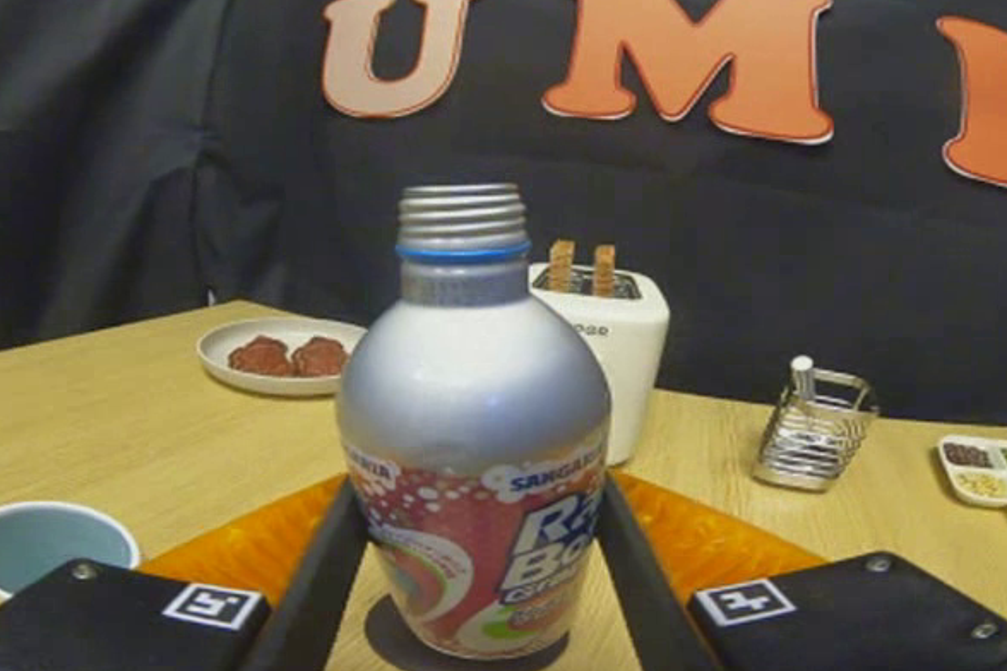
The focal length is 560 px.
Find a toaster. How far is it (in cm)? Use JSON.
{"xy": [615, 338], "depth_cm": 40.2}
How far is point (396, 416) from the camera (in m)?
0.107
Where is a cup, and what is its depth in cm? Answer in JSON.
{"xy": [48, 543], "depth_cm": 18.1}
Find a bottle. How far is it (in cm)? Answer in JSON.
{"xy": [475, 432], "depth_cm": 10.3}
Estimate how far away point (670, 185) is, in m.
0.663
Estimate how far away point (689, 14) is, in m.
0.600
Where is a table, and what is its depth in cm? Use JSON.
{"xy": [74, 432], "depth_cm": 37.7}
